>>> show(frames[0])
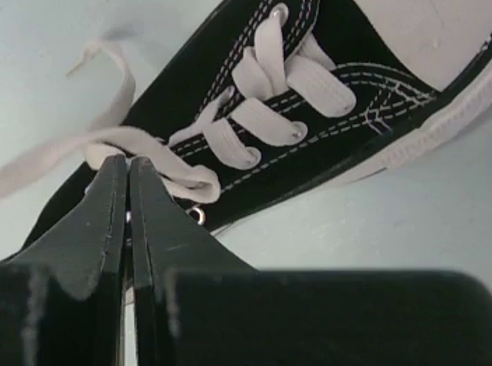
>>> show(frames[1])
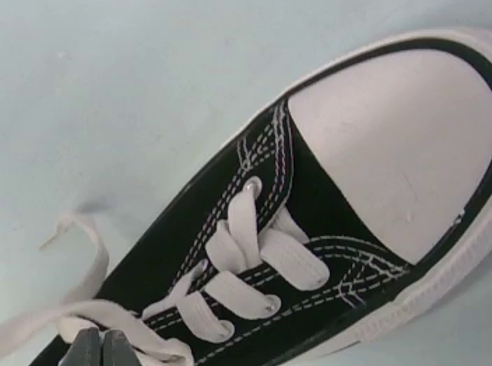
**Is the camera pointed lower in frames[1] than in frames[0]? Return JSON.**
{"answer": "no"}

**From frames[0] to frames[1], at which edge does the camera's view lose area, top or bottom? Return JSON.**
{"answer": "bottom"}

